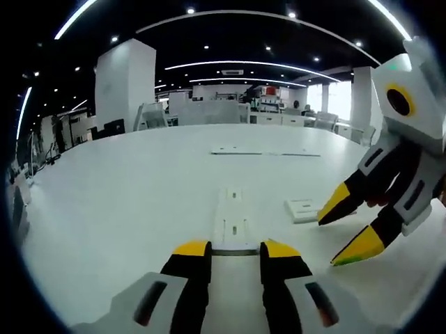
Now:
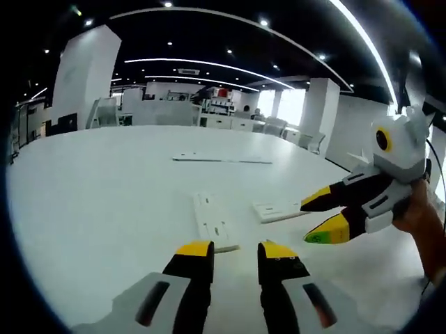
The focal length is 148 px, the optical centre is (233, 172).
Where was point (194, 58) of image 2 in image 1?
[234, 58]
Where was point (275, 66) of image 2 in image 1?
[316, 59]
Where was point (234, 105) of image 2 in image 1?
[283, 102]
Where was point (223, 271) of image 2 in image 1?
[224, 275]
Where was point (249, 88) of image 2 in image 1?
[296, 83]
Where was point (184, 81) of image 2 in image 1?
[230, 82]
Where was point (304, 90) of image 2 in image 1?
[349, 82]
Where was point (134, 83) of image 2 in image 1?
[180, 88]
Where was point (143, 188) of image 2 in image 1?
[171, 180]
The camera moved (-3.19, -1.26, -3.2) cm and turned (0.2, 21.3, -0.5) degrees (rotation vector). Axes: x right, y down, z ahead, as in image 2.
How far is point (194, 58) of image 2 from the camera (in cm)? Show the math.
In image 1: (234, 58)
Lens distortion: too large to triangulate
Depth ≈ 367.8 cm
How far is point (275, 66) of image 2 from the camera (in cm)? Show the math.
In image 1: (316, 59)
Lens distortion: too large to triangulate
Depth ≈ 363.6 cm
